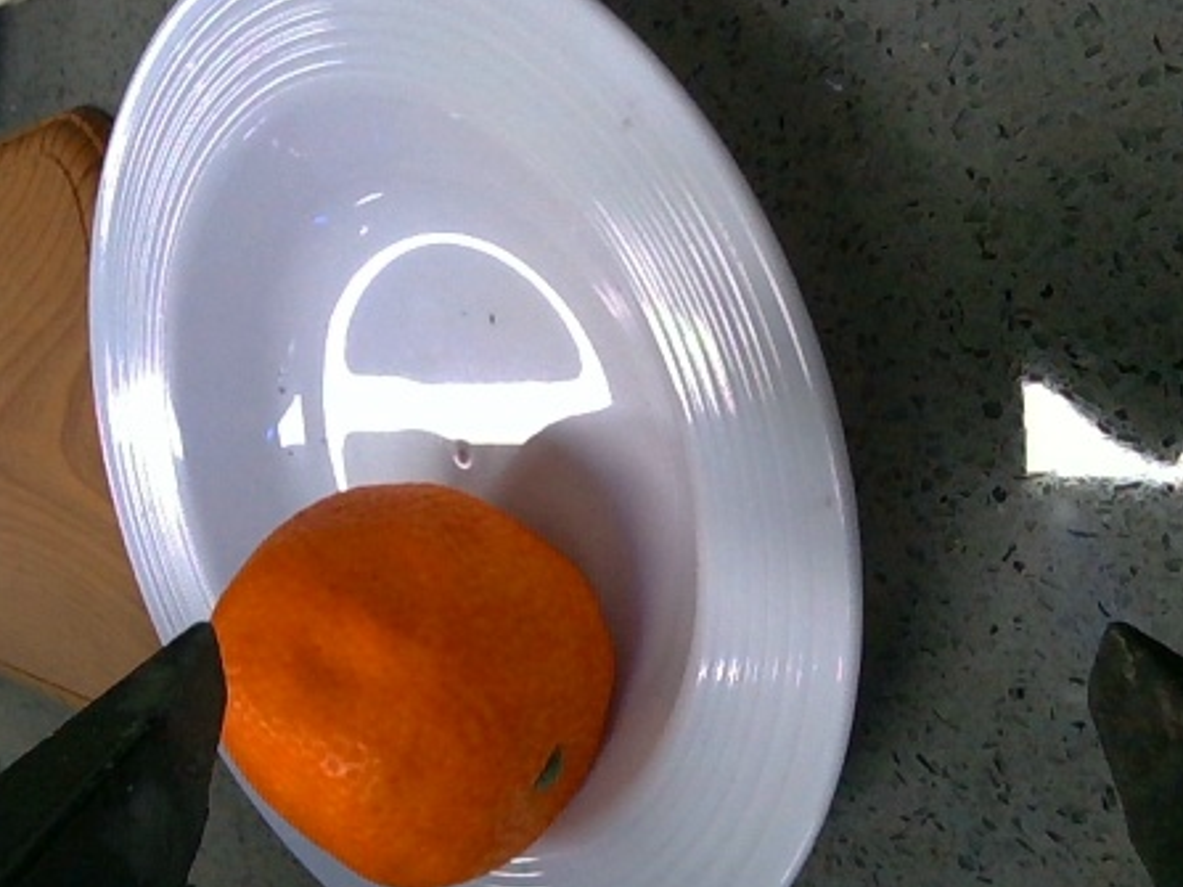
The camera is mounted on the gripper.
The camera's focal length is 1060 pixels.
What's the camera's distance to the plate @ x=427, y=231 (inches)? The camera is 8.8 in from the plate @ x=427, y=231.
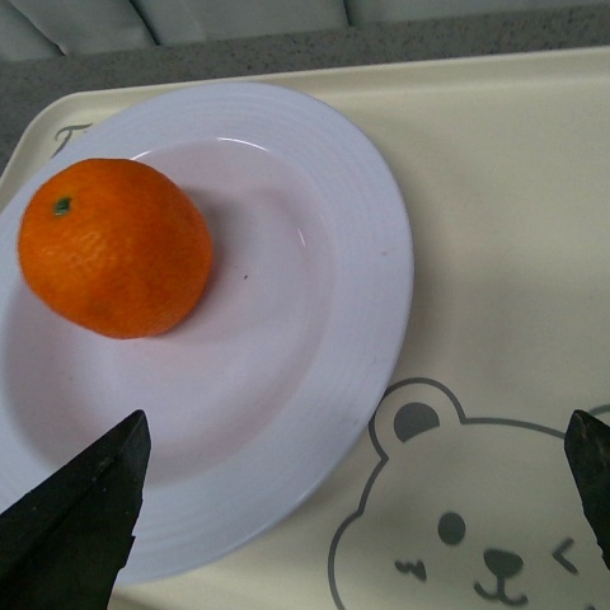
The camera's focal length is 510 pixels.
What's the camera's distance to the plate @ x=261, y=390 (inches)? The camera is 7.8 in from the plate @ x=261, y=390.
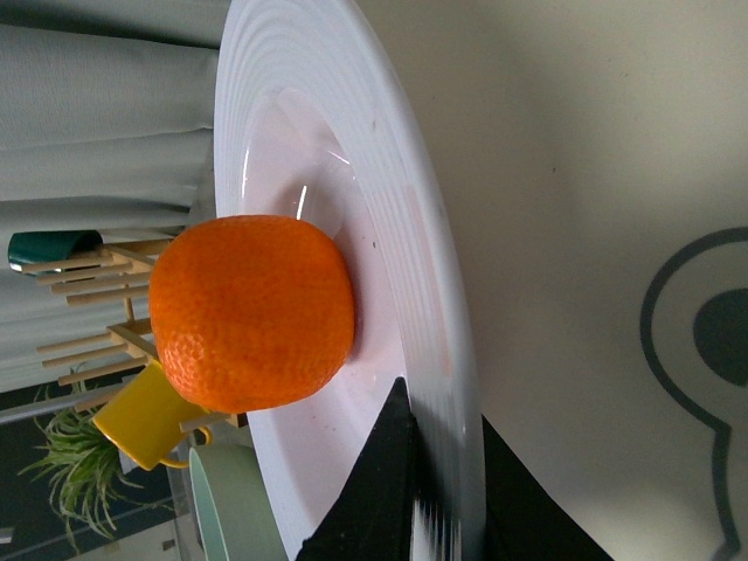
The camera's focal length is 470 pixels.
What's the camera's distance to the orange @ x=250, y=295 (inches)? The camera is 5.4 in from the orange @ x=250, y=295.
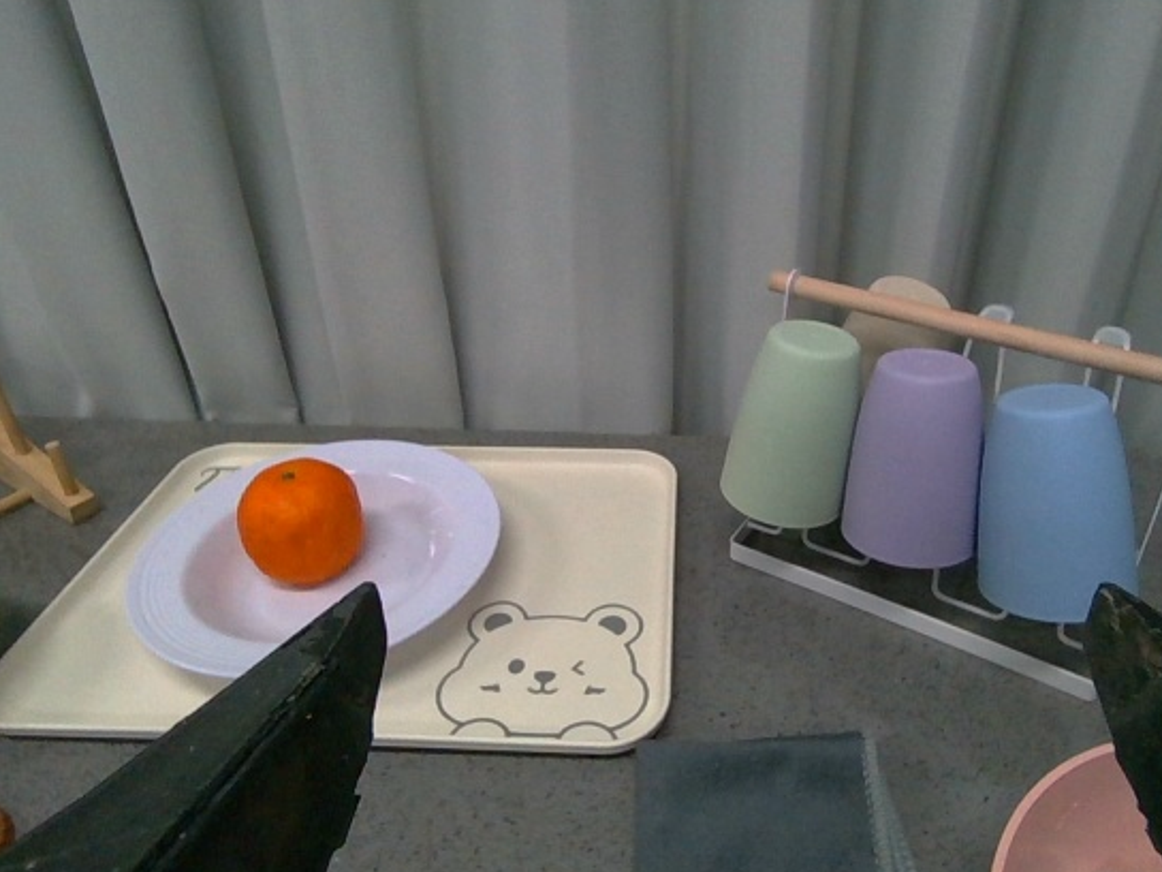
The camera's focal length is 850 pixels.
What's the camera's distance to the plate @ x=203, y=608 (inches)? The camera is 19.8 in from the plate @ x=203, y=608.
